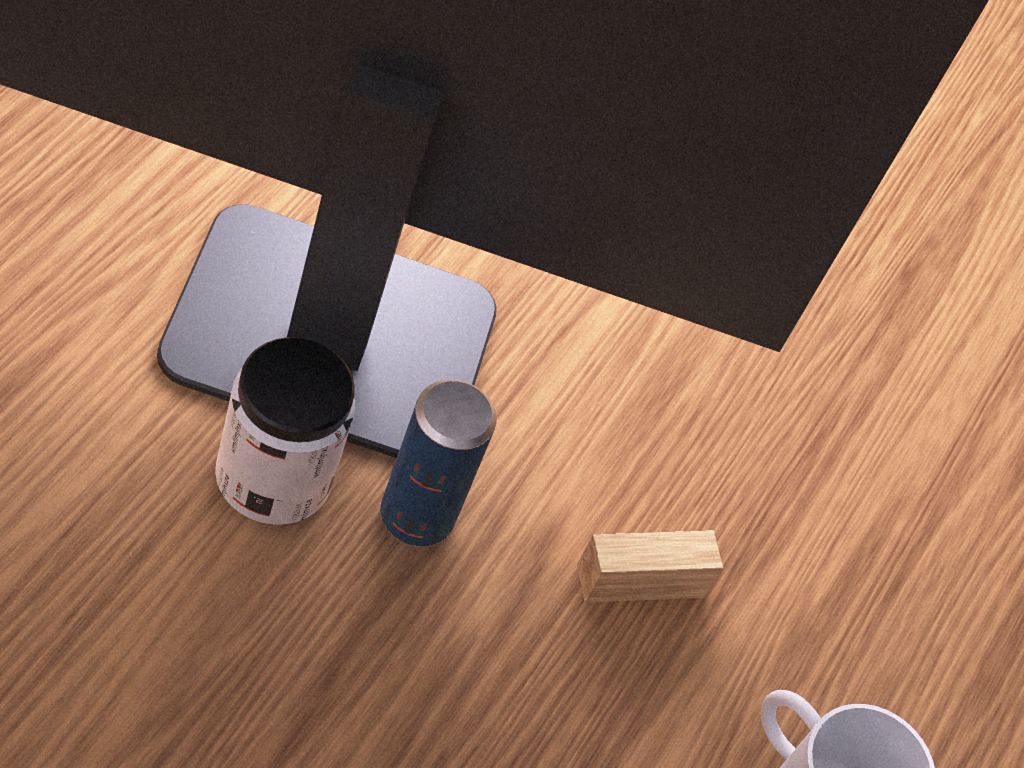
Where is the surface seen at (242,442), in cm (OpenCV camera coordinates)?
(-17.3, 3.8, 129.0)

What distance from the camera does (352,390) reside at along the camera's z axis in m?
1.290

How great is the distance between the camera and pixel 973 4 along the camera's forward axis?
3.568 ft

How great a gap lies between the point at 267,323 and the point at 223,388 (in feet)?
0.218

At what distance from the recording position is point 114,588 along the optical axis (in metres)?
1.302

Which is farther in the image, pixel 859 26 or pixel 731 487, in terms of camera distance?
pixel 731 487

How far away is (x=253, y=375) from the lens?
127.8cm

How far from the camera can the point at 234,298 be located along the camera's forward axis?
1.442 m

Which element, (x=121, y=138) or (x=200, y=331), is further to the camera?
(x=121, y=138)

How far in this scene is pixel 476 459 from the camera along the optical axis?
1.291 meters

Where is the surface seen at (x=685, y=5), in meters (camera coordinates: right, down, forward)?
(0.098, -0.214, 1.135)

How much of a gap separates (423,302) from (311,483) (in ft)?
0.708

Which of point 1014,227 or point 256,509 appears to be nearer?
point 256,509

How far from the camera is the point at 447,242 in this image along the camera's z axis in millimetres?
1530

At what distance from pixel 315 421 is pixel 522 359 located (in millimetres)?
256

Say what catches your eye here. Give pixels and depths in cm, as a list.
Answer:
- mug (845, 736): 132.1 cm
- block (649, 566): 135.6 cm

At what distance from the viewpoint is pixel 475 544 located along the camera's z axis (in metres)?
1.385

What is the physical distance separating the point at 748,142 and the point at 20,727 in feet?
1.871
